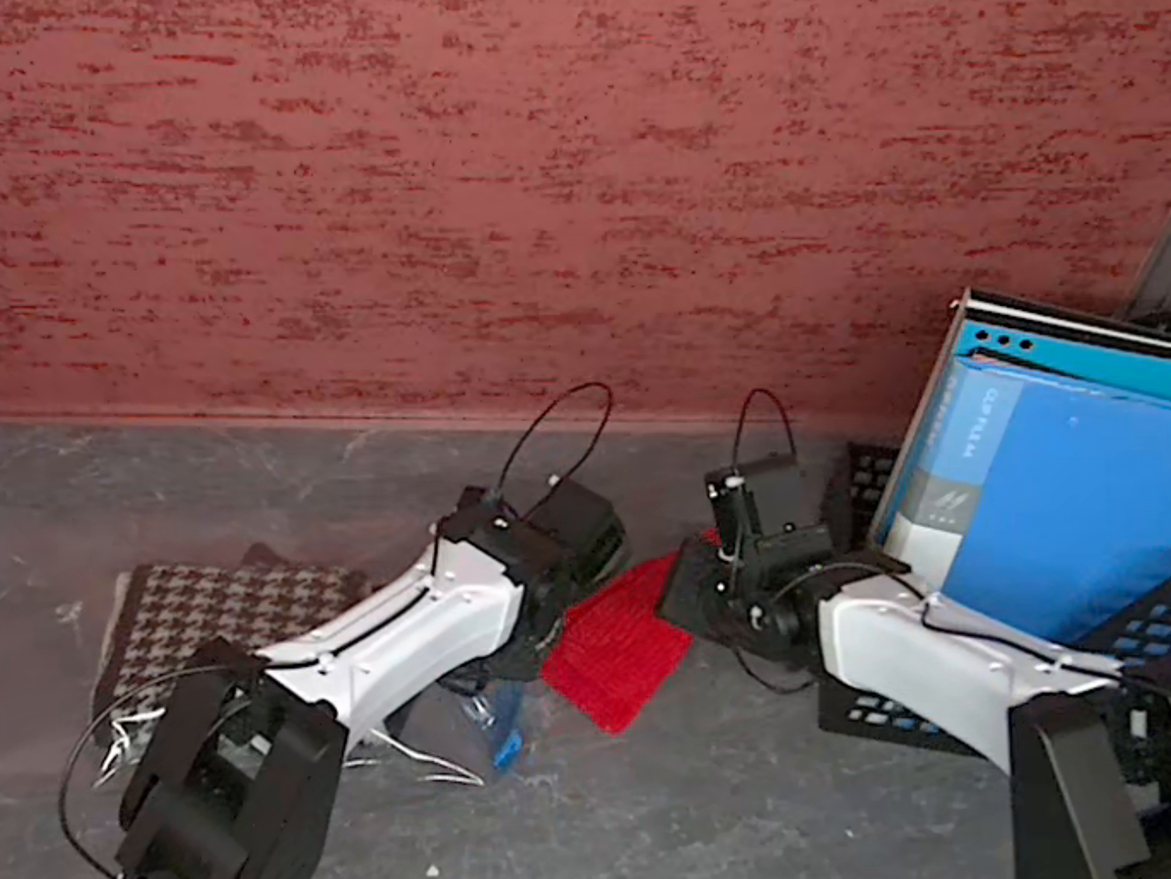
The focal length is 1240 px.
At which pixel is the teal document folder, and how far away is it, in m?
(988, 334), 0.876 m
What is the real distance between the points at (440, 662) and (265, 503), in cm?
49.8
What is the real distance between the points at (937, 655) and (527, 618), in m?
0.244
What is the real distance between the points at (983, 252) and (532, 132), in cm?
42.8
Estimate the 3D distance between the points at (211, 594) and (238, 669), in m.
0.430
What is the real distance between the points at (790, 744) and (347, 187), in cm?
59.3
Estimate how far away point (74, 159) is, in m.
1.035
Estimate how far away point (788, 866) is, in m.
0.947
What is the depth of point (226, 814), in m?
0.627
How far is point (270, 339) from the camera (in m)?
1.182
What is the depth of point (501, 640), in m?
0.756
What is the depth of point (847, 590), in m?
0.715
